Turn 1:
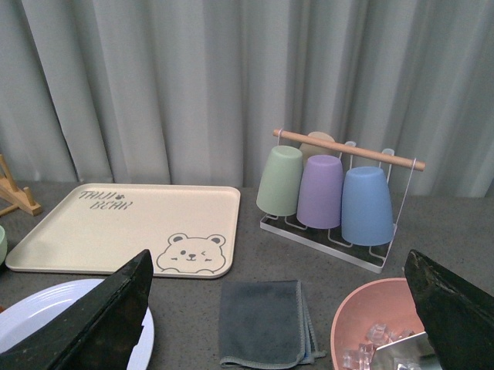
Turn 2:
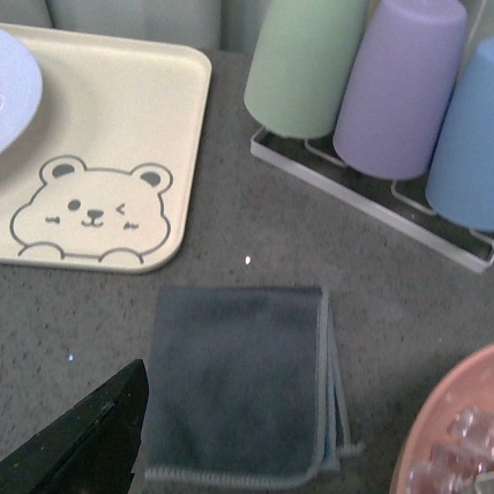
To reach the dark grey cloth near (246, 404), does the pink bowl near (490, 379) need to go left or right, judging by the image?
left
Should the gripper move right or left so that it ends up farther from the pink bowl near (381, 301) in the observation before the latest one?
left
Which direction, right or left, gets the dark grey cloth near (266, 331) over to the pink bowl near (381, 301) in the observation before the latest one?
right
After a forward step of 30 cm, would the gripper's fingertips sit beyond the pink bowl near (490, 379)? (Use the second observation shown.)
Yes
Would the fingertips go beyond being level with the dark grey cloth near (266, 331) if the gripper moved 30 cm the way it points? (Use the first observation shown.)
Yes
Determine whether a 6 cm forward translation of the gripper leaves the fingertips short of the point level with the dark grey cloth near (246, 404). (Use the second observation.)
Yes
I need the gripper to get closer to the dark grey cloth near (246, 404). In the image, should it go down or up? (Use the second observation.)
down
